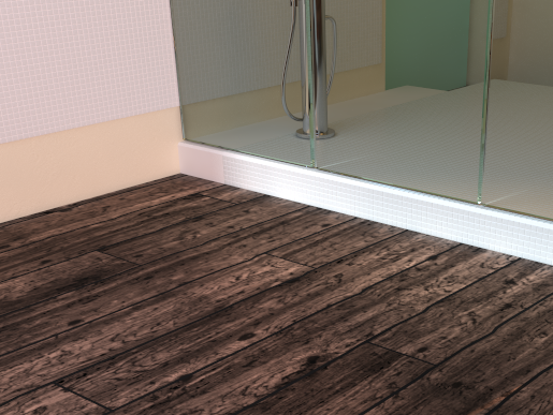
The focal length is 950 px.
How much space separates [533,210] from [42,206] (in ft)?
5.52

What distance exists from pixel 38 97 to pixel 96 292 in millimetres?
902

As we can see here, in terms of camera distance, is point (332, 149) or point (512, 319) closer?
point (512, 319)

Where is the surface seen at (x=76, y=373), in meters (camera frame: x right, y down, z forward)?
(-0.46, 0.39, 2.23)

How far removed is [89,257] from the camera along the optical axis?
2955 mm

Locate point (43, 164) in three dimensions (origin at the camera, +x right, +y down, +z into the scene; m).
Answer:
(-0.79, -0.14, 3.38)

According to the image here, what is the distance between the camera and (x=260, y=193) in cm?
354

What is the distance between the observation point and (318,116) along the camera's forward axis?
3.28 m

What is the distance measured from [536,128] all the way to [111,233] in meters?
1.39

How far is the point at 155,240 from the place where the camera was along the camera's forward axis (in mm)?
3084

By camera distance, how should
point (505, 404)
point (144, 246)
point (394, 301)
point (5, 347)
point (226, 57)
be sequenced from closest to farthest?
1. point (505, 404)
2. point (5, 347)
3. point (394, 301)
4. point (144, 246)
5. point (226, 57)

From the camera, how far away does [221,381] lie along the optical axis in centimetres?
216

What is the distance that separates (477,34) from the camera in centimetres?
276

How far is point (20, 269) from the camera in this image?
2880mm

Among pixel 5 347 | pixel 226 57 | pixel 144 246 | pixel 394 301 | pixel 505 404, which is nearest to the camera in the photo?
pixel 505 404

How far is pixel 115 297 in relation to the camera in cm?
265

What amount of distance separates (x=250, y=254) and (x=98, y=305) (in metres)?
0.53

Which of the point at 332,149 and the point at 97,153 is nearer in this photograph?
the point at 332,149

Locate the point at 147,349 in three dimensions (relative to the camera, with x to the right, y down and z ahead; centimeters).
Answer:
(-31, 35, 234)

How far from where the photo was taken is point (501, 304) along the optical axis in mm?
2505

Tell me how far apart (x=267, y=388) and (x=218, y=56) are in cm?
171

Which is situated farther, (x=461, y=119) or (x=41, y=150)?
(x=41, y=150)

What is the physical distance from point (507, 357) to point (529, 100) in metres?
0.84
